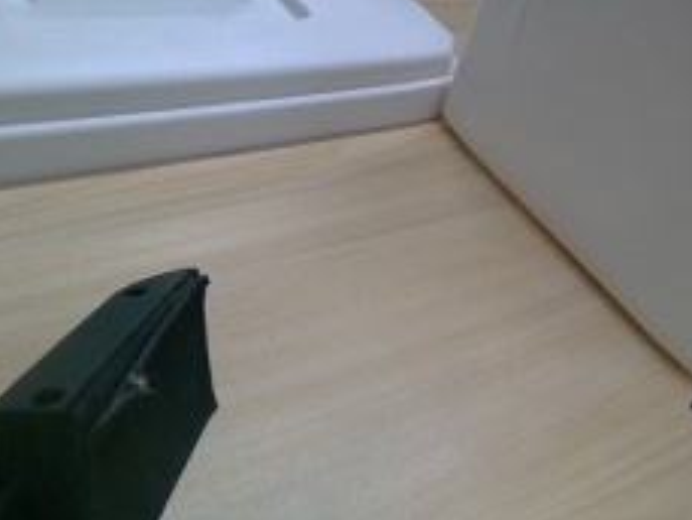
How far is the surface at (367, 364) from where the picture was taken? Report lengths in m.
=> 0.203 m.
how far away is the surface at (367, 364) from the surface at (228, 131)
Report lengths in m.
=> 0.107 m.
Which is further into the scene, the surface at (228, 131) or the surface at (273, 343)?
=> The surface at (228, 131).
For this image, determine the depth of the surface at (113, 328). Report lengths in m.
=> 0.081 m.
